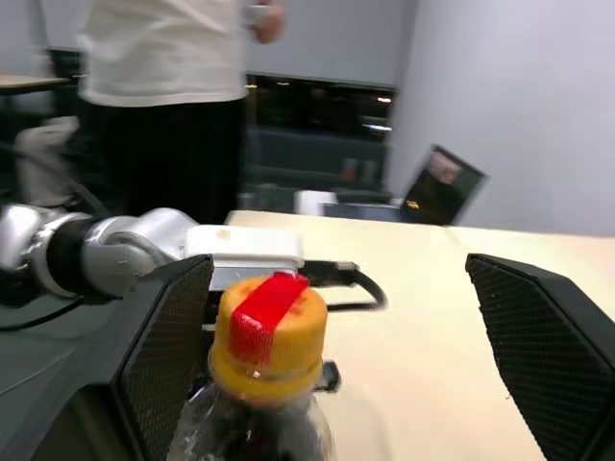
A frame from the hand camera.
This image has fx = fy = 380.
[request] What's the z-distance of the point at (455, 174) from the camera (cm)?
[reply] Estimated at 89.6 centimetres.
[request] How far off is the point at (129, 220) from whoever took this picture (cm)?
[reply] The camera is 27.1 centimetres from the point at (129, 220).
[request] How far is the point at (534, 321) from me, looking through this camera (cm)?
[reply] 7.4 centimetres.
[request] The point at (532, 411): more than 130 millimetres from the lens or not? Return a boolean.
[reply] false
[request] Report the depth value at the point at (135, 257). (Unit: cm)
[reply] 25.1 centimetres, roughly.
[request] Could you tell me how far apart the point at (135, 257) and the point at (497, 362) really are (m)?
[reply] Estimated: 0.225 metres.
